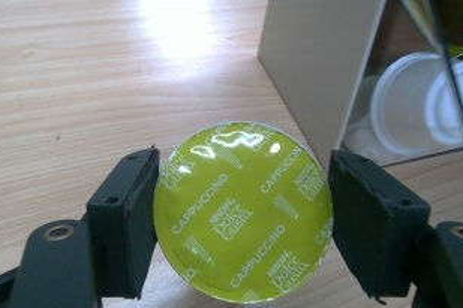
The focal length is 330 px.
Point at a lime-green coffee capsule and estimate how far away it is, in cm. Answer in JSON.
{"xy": [243, 213], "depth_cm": 8.4}
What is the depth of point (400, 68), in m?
0.156
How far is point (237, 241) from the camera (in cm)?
8.2
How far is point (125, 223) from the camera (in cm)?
7.2
